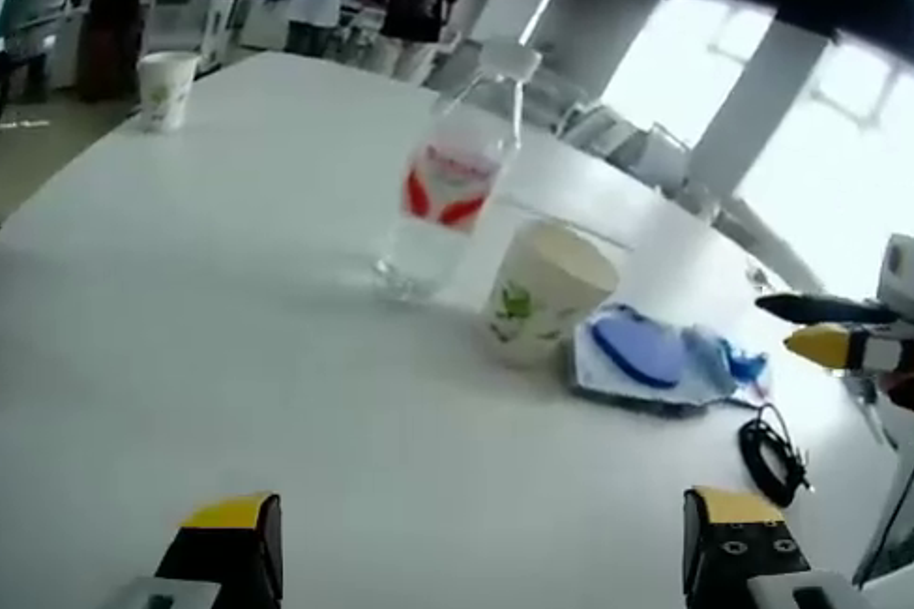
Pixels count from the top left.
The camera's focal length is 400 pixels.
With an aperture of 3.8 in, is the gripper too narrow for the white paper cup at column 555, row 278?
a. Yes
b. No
b.
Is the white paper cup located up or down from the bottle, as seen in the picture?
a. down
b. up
a.
